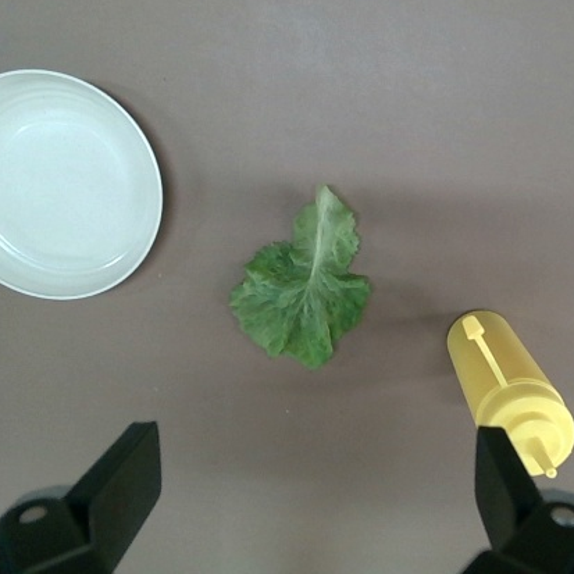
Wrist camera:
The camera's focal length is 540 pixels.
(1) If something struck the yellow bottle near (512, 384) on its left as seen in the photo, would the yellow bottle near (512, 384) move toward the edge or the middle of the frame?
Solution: The edge
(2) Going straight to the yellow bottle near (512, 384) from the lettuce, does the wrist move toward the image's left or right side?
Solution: Right
